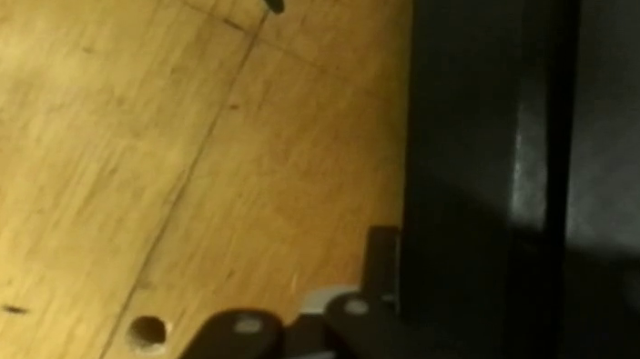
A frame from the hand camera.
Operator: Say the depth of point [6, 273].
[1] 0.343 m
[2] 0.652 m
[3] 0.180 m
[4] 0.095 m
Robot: [3]
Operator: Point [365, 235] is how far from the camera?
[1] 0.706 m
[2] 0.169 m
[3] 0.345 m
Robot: [2]
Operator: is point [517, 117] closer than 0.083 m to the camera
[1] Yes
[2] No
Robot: [2]
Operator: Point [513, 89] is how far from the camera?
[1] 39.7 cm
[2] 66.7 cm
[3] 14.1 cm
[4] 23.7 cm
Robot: [3]
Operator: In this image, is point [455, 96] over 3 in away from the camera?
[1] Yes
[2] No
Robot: [1]
